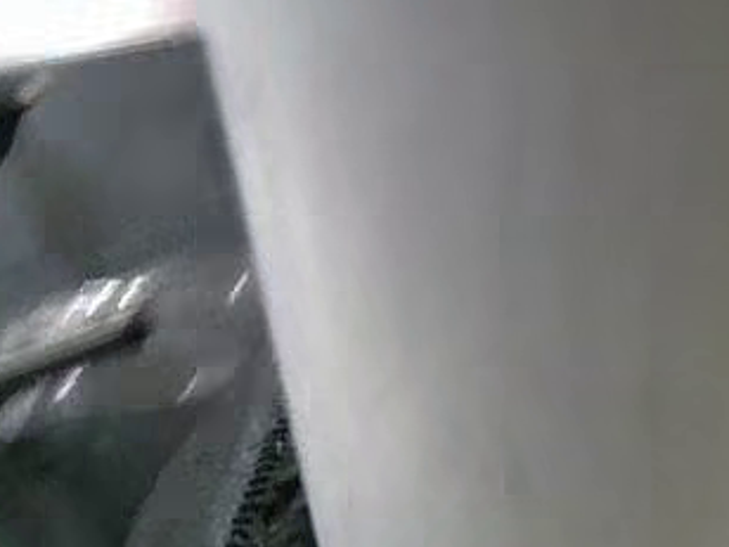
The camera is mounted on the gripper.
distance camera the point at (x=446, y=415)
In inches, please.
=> 2 inches
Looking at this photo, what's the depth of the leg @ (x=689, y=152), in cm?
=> 4 centimeters
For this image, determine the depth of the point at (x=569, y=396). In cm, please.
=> 5 centimeters
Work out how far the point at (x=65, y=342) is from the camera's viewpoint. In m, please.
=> 0.26 meters
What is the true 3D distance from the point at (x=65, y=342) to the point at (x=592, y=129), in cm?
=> 24 centimeters
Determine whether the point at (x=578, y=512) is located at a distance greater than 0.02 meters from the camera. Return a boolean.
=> true
